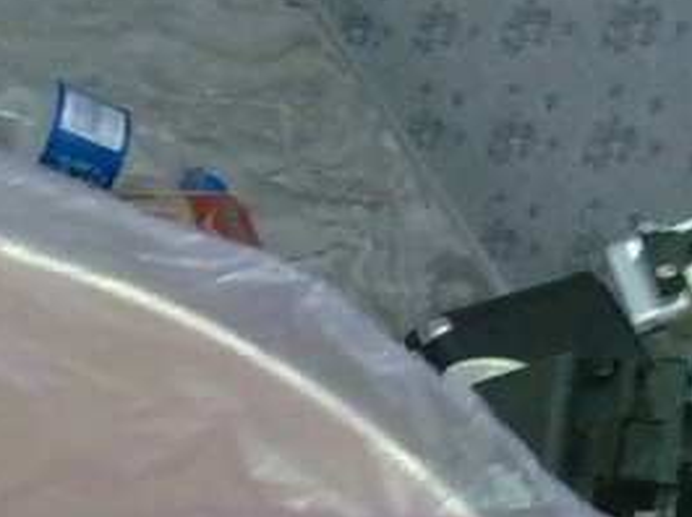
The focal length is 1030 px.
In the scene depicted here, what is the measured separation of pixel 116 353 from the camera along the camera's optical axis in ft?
0.497

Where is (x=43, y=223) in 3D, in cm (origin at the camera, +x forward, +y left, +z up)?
(14.1, 4.1, 0.5)

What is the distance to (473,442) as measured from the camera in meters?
0.164

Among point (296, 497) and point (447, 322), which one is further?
point (447, 322)

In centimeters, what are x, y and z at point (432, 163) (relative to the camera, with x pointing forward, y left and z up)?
(91.2, -7.4, 8.0)

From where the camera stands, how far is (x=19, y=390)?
5.99 inches

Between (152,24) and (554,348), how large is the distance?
0.345m

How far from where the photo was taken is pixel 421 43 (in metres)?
0.903

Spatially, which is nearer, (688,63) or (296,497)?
(296,497)

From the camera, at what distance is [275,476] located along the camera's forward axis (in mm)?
166

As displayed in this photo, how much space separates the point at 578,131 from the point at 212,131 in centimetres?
30.0

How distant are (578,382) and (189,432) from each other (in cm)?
21.1

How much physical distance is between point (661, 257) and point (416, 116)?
1.837 feet

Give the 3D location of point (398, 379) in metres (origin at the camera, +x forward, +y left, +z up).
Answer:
(0.161, -0.008, -0.019)

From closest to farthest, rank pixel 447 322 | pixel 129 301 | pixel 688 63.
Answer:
pixel 129 301
pixel 447 322
pixel 688 63

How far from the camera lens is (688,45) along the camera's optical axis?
757mm

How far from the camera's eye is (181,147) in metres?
0.659

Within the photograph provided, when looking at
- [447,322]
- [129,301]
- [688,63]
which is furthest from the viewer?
[688,63]

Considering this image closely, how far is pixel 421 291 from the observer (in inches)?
28.35

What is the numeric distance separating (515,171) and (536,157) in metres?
0.022

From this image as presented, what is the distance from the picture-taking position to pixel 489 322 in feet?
2.049

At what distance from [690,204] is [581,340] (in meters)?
0.167
